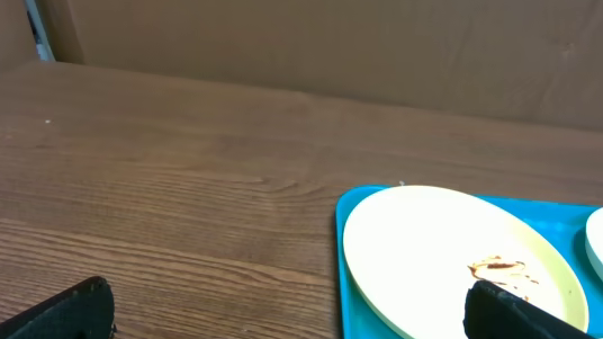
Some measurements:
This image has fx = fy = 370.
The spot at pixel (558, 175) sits forty-seven centimetres from the camera.
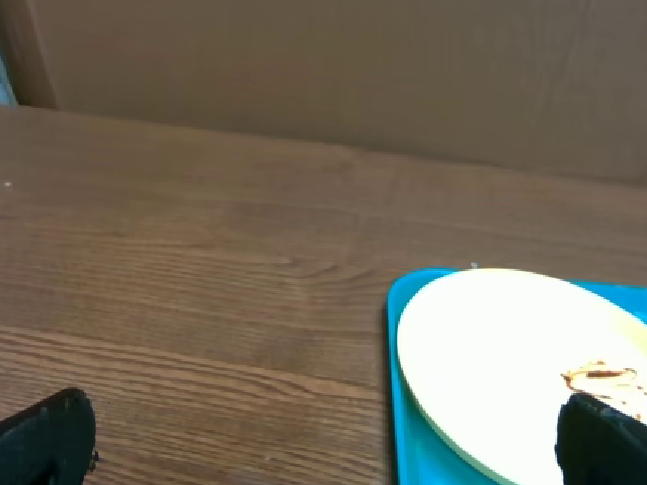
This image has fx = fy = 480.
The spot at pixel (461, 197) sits fifty-two centimetres from the camera.
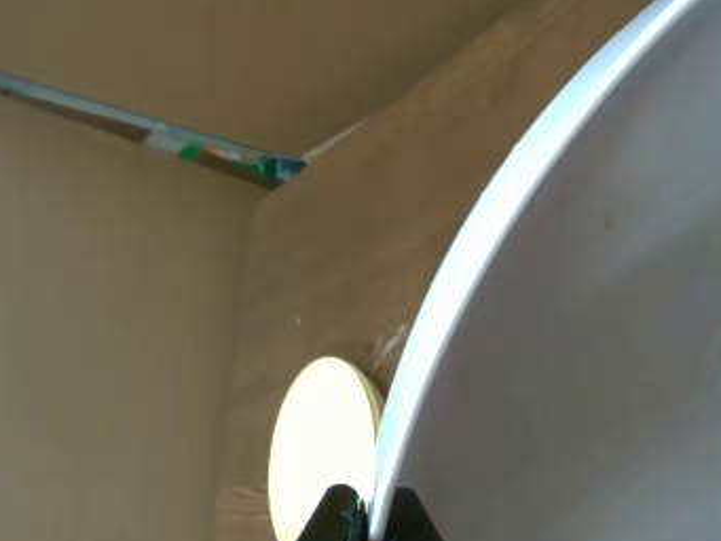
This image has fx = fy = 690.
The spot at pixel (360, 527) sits eight centimetres from the camera.
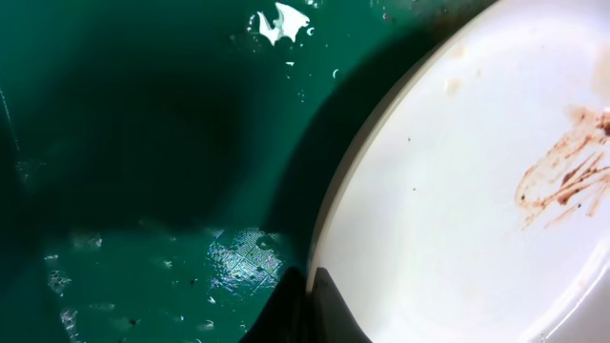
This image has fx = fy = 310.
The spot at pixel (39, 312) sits ten centimetres from the camera.
